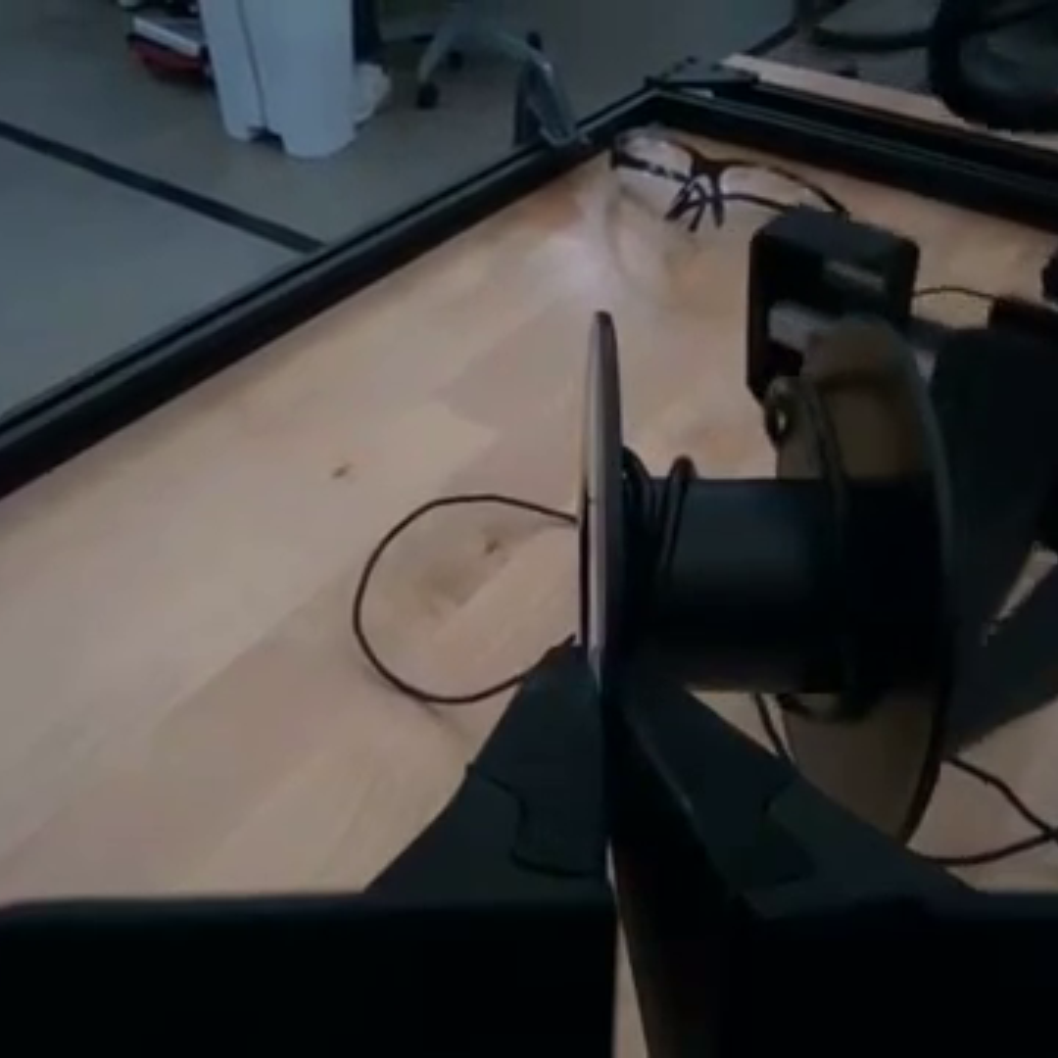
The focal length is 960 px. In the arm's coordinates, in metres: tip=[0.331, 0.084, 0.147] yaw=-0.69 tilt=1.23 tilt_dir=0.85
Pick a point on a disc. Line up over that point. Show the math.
Disc: at (859, 439)
Spot straight below the gripper: below the image
Error right in the image ~ 0.039 m
Error up in the image ~ 0.045 m
Image right, in the arm's axes = (cos(yaw), sin(yaw)) = (cos(-0.69), sin(-0.69)) = (0.771, -0.637)
Image up, in the arm's axes = (-sin(yaw), cos(yaw)) = (0.637, 0.771)
Move = error right * image right + error up * image up = 0.039 * (0.771, -0.637) + 0.045 * (0.637, 0.771) = (0.059, 0.010) m
Goal = tip + move = (0.331, 0.084) + (0.059, 0.010) = (0.390, 0.094) m
Distance to move = sqrt(0.059**2 + 0.010**2) = 0.060 m
Already lined up (within 0.02 m)? 0.060 >= 0.02, so no
